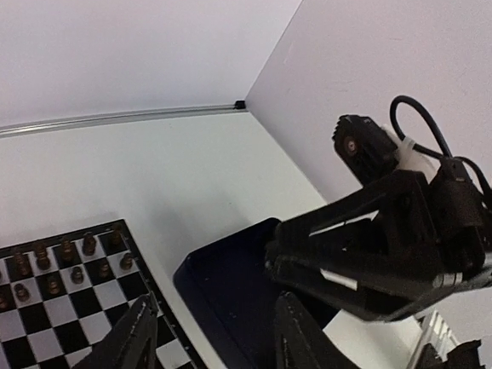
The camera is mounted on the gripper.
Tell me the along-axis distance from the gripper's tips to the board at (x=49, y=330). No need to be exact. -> 3 inches
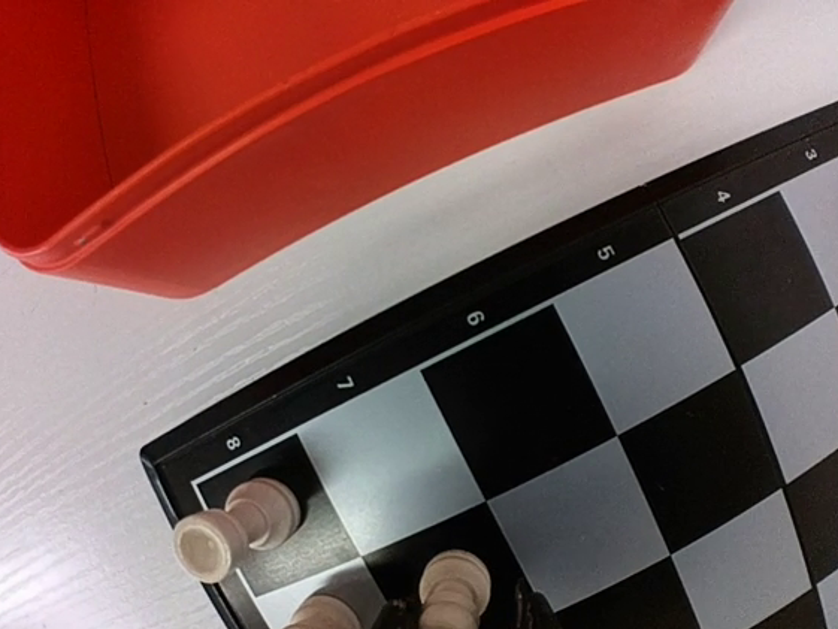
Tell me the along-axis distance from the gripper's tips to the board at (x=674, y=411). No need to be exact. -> 1 inch
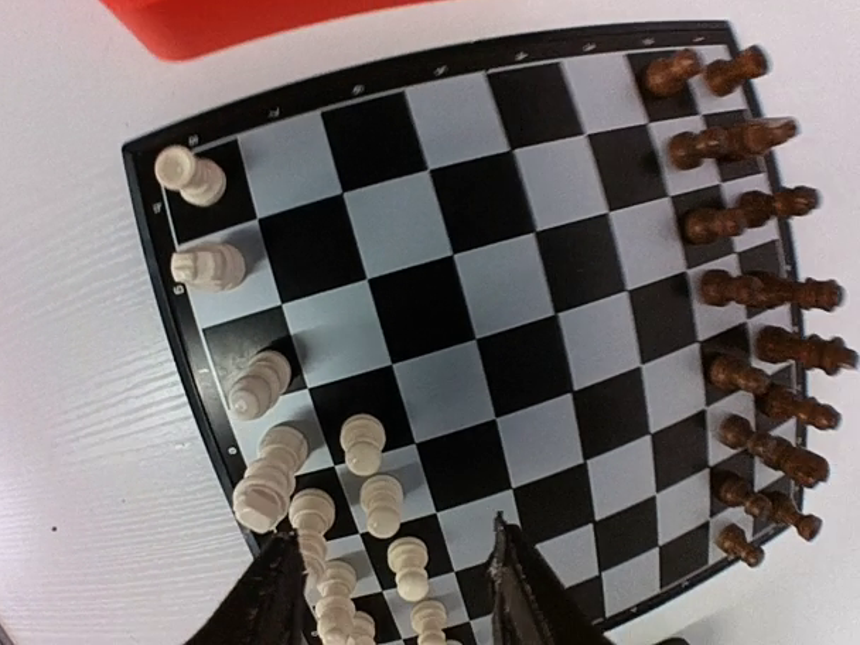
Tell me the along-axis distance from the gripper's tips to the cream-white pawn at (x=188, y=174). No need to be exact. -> 3 inches
